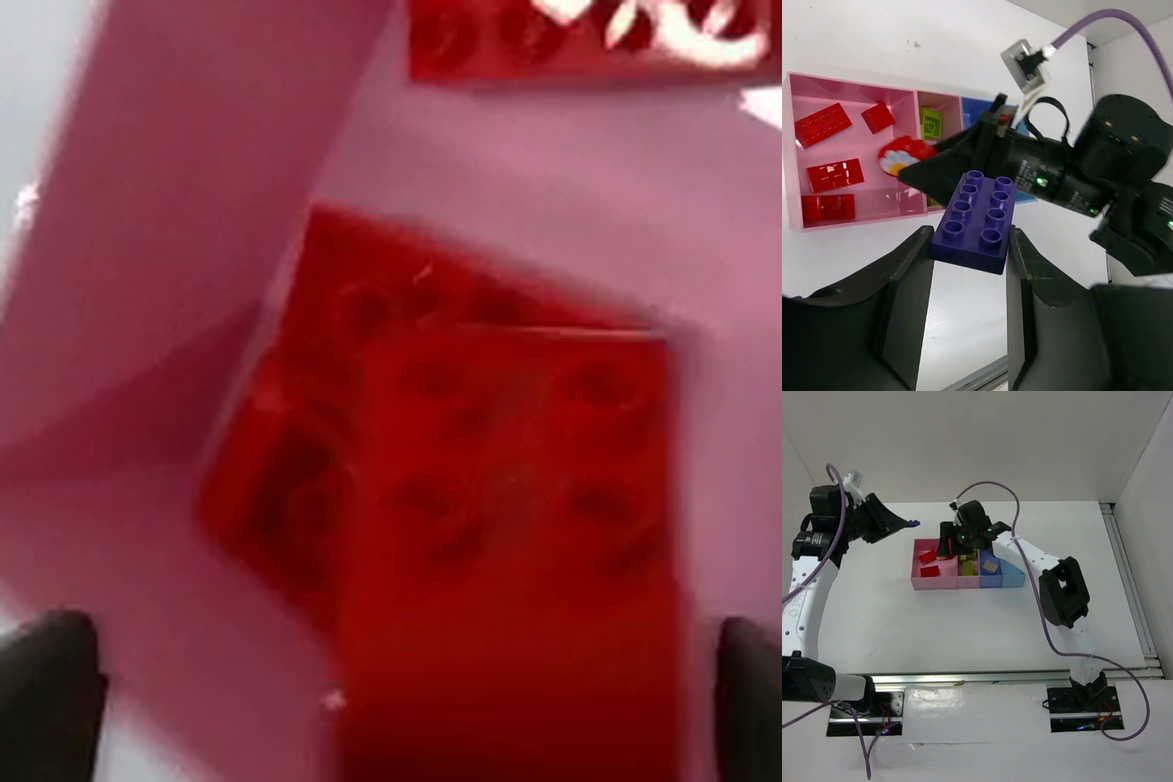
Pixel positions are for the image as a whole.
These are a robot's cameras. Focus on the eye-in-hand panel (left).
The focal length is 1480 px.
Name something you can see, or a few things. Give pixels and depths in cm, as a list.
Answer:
- blurred red lego (501, 584): 13.0 cm

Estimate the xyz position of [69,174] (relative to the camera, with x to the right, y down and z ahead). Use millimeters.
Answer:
(-50, -33, 233)

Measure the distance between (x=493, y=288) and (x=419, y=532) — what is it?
0.363 ft

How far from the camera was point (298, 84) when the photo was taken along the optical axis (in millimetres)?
261

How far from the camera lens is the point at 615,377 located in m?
0.141

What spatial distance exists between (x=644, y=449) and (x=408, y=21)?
0.492ft

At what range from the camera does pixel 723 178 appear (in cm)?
24.0

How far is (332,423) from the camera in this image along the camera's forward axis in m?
0.259

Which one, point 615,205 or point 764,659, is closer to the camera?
point 764,659

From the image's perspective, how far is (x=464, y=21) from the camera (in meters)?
0.241

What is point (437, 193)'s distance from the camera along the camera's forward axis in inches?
10.60

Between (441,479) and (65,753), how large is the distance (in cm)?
4.7

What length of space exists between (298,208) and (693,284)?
7.8 cm

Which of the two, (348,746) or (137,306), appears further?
(137,306)

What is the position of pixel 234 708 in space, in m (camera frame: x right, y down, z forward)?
(-0.025, 0.050, 0.233)

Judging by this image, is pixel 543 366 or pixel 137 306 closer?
pixel 543 366

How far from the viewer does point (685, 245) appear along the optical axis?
244 millimetres

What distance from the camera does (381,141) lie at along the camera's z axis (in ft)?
0.899
